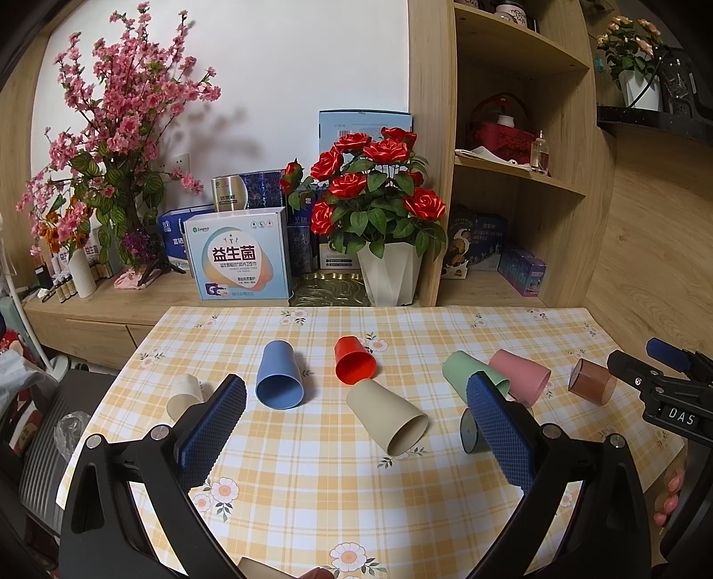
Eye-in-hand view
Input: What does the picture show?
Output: Several colored cups lie on a table with a yellow checked cloth, in front of flowers, boxes and wooden shelves, with black grippers in the foreground.
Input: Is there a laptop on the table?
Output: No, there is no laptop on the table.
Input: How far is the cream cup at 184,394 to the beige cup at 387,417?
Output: 28.0 cm
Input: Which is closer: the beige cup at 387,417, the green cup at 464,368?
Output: The beige cup
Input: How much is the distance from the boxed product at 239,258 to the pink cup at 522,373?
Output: 66.8 cm
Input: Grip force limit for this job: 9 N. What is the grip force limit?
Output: 9 N
